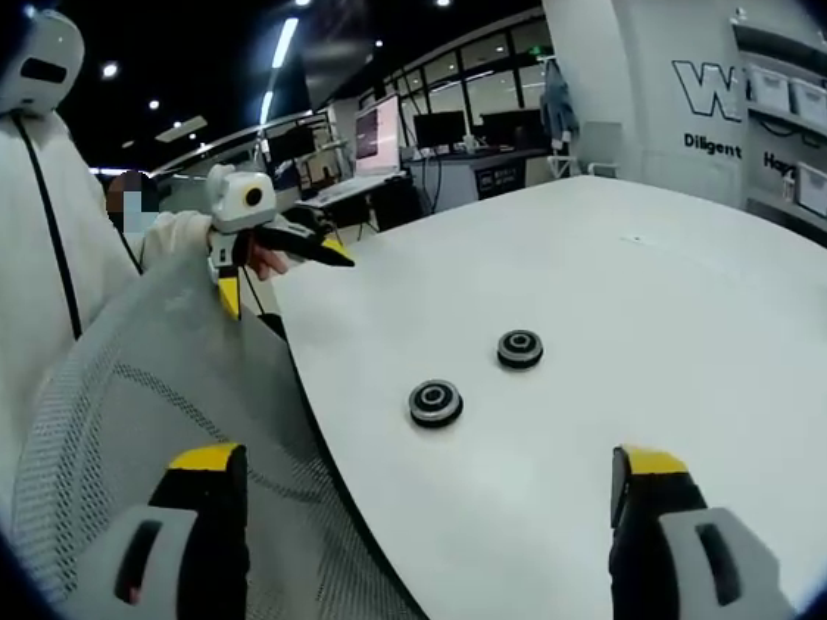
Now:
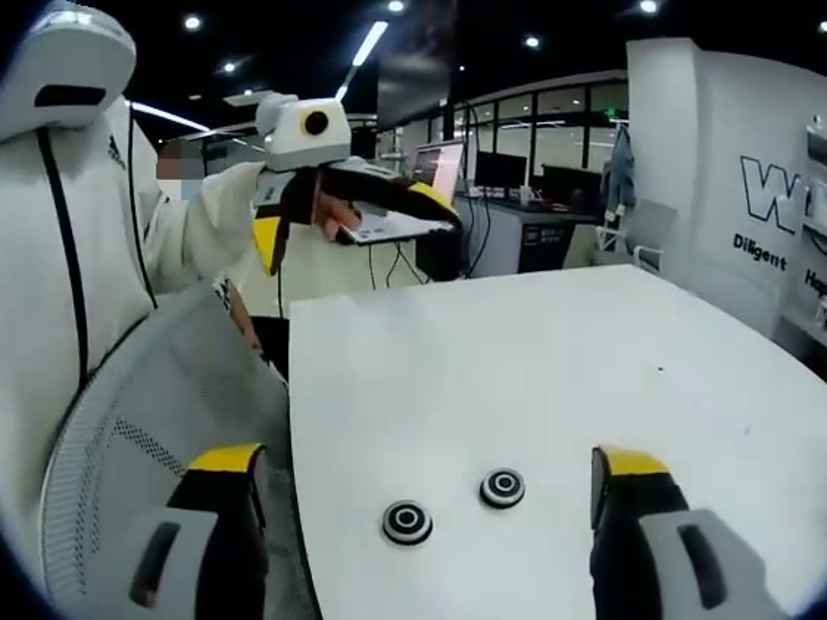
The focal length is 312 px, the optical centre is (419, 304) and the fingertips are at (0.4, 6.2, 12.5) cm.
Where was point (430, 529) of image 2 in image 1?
[460, 404]
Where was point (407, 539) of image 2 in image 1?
[437, 418]
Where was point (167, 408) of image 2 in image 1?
[165, 351]
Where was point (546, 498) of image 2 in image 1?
[564, 354]
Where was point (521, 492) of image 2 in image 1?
[539, 348]
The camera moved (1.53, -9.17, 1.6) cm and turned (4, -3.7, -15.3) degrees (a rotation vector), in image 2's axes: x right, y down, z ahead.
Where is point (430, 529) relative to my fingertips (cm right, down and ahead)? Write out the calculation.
Match in image 1: (460, 404)
Lens distortion: too large to triangulate
Estimated depth: about 22.0 cm
Right of the camera: about 0.9 cm
Down from the camera: about 19.6 cm
From the fingertips = (right, down, depth) - fingertips = (0.9, 19.6, 22.0) - (0.4, 6.2, 12.5) = (0.5, 13.4, 9.5) cm
If I closed now, would that point be between the fingertips? no
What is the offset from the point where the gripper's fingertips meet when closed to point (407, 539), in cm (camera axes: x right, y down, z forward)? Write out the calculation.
Match in image 1: (437, 418)
Lens distortion: too large to triangulate
Estimated depth: about 20.7 cm
Right of the camera: about -1.0 cm
Down from the camera: about 19.7 cm
From the fingertips = (right, down, depth) - fingertips = (-1.0, 19.7, 20.7) - (0.4, 6.2, 12.5) = (-1.4, 13.5, 8.2) cm
If I closed now, would that point be between the fingertips? no
